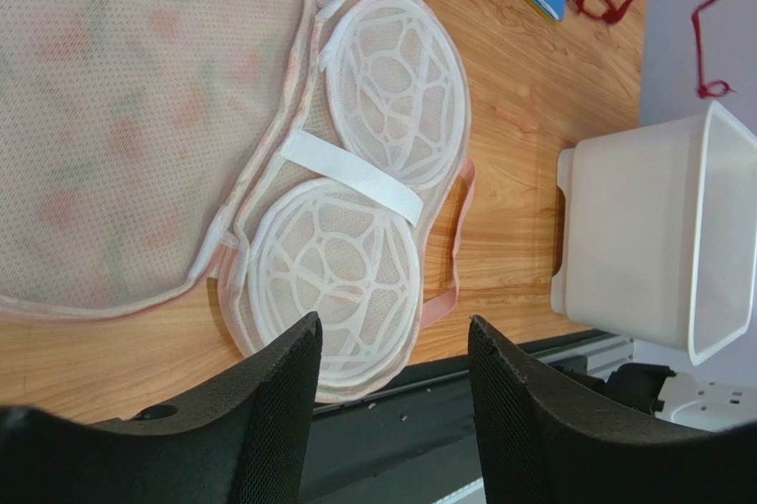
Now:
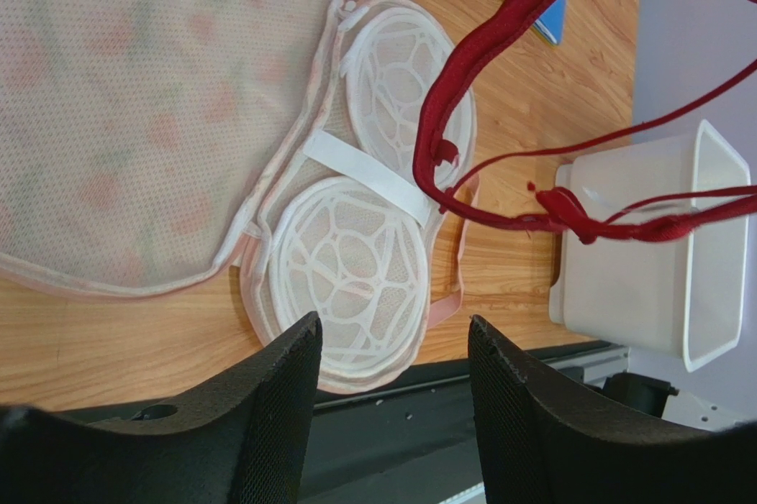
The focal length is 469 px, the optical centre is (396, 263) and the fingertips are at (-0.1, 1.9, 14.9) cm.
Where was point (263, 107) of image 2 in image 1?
[236, 108]
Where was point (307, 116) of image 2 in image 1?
[285, 116]
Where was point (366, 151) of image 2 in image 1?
[349, 149]
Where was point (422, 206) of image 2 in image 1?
[413, 203]
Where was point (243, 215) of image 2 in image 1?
[219, 224]
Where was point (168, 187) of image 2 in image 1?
[135, 200]
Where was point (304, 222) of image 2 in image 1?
[285, 228]
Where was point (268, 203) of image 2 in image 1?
[245, 211]
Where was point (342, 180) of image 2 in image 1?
[325, 182]
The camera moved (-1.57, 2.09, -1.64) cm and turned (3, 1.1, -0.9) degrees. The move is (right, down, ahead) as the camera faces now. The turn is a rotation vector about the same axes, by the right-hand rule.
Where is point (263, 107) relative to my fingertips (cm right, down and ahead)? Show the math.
Match in image 1: (236, 108)
Lens distortion: small
Corrected for the turn = (236, 108) rotated by (-3, -1.1, 0.9) degrees = (231, 131)
Disparity in x = 231 - 263 = -32 px
Pixels from centre = 231 - 396 = -165 px
Depth = (focal length * move right - pixels from centre * move ahead) / disparity = (469 * (-1.57) - (-165) * (-1.64)) / (-32) = (-736.33 - 270.6) / (-32) = -1006.93 / (-32) = 31.5 cm
Right of the camera = (x - centre x) * depth / focal length = (263 - 396) * 31.5 / 469 = -8.9 cm
Down from the camera = (y - centre y) * depth / focal length = (107 - 263) * 31.5 / 469 = -10.5 cm
Offset = (right, down, depth) - fingertips = (-8.9, -10.5, 31.5) - (-0.1, 1.9, 14.9) = (-8.8, -12.4, 16.6) cm
Would the fingertips close on that exact spot? no
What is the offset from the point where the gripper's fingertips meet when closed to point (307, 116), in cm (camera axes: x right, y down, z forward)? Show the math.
Match in image 1: (285, 116)
Lens distortion: small
Corrected for the turn = (285, 116) rotated by (-3, -1.1, 0.9) degrees = (279, 140)
Disparity in x = 279 - 307 = -28 px
Pixels from centre = 279 - 396 = -117 px
Depth = (focal length * move right - pixels from centre * move ahead) / disparity = (469 * (-1.57) - (-117) * (-1.64)) / (-28) = (-736.33 - 191.88) / (-28) = -928.21 / (-28) = 33.2 cm
Right of the camera = (x - centre x) * depth / focal length = (307 - 396) * 33.2 / 469 = -6.3 cm
Down from the camera = (y - centre y) * depth / focal length = (116 - 263) * 33.2 / 469 = -10.4 cm
Offset = (right, down, depth) - fingertips = (-6.3, -10.4, 33.2) - (-0.1, 1.9, 14.9) = (-6.2, -12.3, 18.3) cm
Would the fingertips close on that exact spot? no
